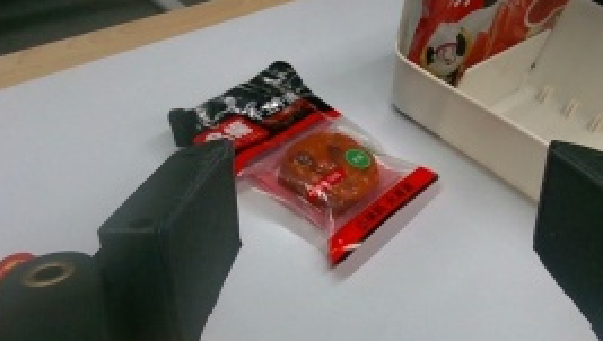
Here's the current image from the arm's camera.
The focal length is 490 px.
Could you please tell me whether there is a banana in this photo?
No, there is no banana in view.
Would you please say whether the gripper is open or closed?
The gripper is open.
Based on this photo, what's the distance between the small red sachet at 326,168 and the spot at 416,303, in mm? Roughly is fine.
98
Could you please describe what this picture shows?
A sealed snack packet with a clear window and red and black ends lies on a white surface between two dark gripper jaws, with a cream-coloured bin holding a red package behind it.
